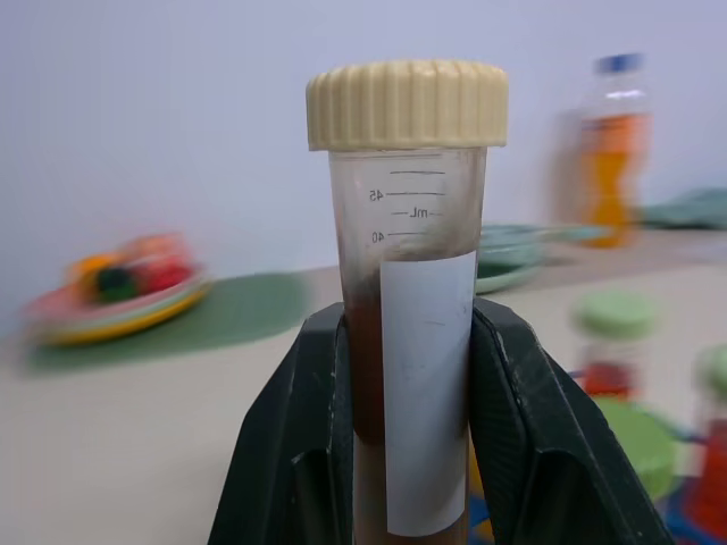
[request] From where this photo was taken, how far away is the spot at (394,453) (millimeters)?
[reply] 84 millimeters
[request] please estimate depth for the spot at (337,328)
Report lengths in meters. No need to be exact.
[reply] 0.08 meters
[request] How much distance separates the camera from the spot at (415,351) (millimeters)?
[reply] 77 millimeters
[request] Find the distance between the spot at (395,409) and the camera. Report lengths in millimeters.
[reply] 81 millimeters
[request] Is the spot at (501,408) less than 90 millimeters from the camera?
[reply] yes
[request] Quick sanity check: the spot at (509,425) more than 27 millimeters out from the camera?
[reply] yes
